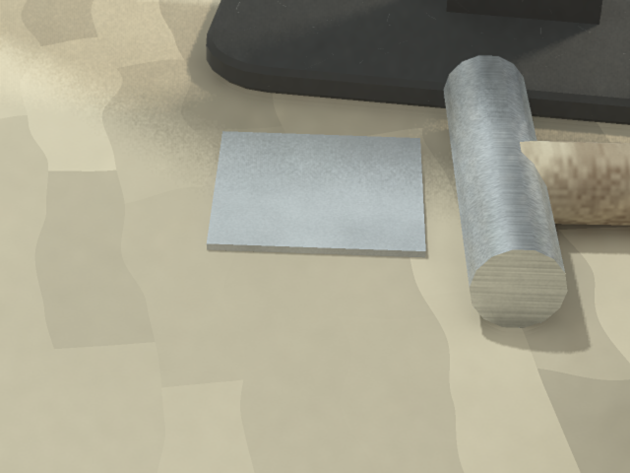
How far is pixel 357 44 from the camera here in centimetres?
57.3

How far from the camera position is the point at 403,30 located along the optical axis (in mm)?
583

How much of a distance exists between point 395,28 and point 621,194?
0.132 m

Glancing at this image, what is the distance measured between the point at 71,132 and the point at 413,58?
4.72 inches

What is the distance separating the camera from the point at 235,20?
587 millimetres

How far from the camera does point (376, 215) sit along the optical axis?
49.9cm

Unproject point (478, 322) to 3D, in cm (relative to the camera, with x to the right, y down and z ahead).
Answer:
(4.6, 2.4, 46.0)

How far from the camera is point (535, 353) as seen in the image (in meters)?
0.449

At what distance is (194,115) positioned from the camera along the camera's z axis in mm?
550

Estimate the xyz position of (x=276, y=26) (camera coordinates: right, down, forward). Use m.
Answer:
(-0.014, -0.074, 0.584)

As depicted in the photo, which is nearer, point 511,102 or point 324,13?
point 511,102

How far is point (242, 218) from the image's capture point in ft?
1.628

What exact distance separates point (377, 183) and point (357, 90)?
0.178 ft

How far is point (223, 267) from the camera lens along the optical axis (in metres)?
0.479

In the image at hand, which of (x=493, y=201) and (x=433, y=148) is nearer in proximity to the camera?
(x=493, y=201)

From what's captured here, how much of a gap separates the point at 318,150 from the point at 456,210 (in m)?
0.052

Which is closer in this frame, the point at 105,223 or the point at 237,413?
the point at 237,413
